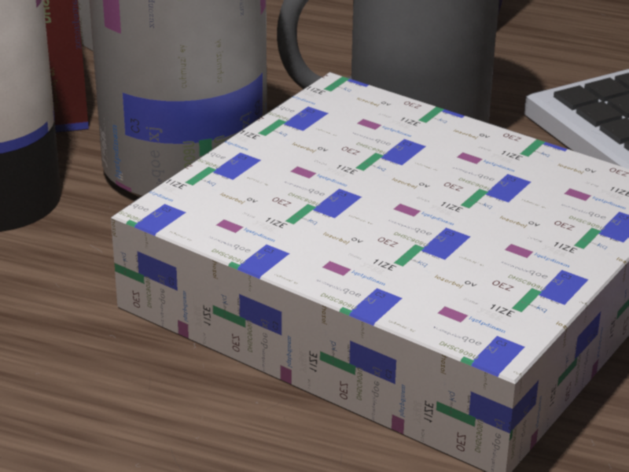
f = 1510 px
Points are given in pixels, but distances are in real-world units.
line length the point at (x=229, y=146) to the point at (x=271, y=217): 0.06 m
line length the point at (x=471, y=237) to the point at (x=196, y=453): 0.14 m
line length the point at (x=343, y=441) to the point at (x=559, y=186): 0.15 m
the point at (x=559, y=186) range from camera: 0.63 m
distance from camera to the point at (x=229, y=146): 0.65 m
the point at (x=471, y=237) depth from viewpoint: 0.59 m
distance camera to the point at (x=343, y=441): 0.56 m
